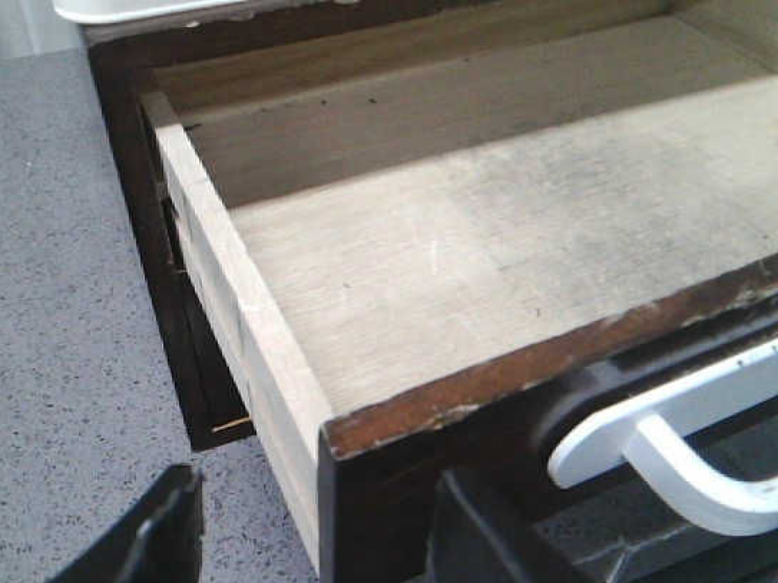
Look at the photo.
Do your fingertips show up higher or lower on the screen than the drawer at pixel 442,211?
lower
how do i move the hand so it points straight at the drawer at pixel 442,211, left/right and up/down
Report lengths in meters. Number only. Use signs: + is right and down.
(0.05, -0.01)
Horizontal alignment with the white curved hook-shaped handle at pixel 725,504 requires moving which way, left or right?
right
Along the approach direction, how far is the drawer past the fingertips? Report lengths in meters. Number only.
0.19
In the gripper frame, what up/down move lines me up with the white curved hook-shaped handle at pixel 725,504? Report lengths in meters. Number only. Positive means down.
0.02
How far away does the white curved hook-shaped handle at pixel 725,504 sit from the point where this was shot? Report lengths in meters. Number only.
0.16
